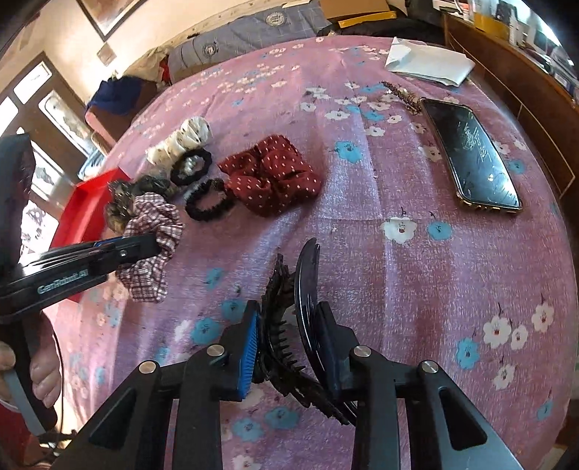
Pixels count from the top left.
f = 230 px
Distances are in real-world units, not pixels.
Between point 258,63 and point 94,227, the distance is 49.8 cm.
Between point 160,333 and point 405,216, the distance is 22.8 cm.
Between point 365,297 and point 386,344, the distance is 3.5 cm.
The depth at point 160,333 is 16.7 cm.
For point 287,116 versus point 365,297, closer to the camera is point 365,297.
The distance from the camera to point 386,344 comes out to 12.1 cm.
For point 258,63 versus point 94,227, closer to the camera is point 94,227.
